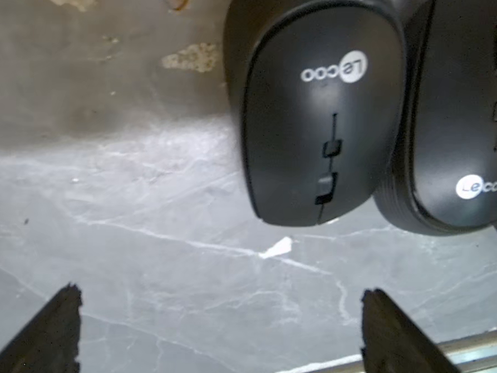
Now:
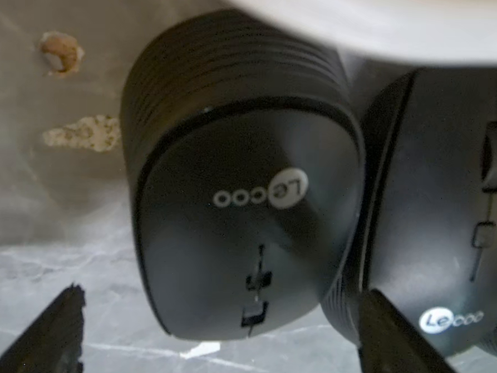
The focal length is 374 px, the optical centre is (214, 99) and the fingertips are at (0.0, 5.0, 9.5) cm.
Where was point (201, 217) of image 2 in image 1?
[293, 90]
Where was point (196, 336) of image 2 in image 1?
[279, 217]
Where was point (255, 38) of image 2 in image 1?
out of view
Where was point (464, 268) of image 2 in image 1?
[488, 140]
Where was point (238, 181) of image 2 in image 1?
[319, 60]
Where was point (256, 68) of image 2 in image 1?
out of view
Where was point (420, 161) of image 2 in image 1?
[446, 56]
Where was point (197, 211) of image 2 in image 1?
[290, 85]
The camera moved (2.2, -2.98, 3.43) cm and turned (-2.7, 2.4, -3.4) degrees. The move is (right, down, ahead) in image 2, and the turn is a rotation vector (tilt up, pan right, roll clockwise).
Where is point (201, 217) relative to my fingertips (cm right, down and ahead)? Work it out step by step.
In image 1: (293, 90)
Lens distortion: small
Without the rotation = (293, 90) rotated by (2.7, -2.4, 3.4) degrees = (278, 77)
Disparity in y = 77 - 217 = -140 px
Pixels from centre = 77 - 99 = -22 px
Depth = (focal length * move down - pixels from centre * move ahead) / disparity = (374 * (-2.98) - (-22) * 3.43) / (-140) = (-1114.52 - (-75.46)) / (-140) = -1039.06 / (-140) = 7.4 cm
Right of the camera = (x - centre x) * depth / focal length = (201 - 214) * 7.4 / 374 = -0.3 cm
Down from the camera = (y - centre y) * depth / focal length = (217 - 99) * 7.4 / 374 = 2.3 cm
From the fingertips = (right, down, depth) - fingertips = (-0.3, 2.3, 7.4) - (0.0, 5.0, 9.5) = (-0.3, -2.7, -2.1) cm
Between the fingers? no
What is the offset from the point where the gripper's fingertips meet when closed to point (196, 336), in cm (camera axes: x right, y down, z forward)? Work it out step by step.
In image 1: (279, 217)
Lens distortion: small
Without the rotation = (279, 217) rotated by (2.7, -2.4, 3.4) degrees = (256, 200)
Disparity in y = 200 - 336 = -136 px
Pixels from centre = 200 - 99 = 101 px
Depth = (focal length * move down - pixels from centre * move ahead) / disparity = (374 * (-2.98) - 101 * 3.43) / (-136) = (-1114.52 - 346.43) / (-136) = -1460.95 / (-136) = 10.7 cm
Right of the camera: about -0.5 cm
Down from the camera: about 6.4 cm
From the fingertips = (right, down, depth) - fingertips = (-0.5, 6.4, 10.7) - (0.0, 5.0, 9.5) = (-0.5, 1.4, 1.2) cm
Between the fingers? maybe
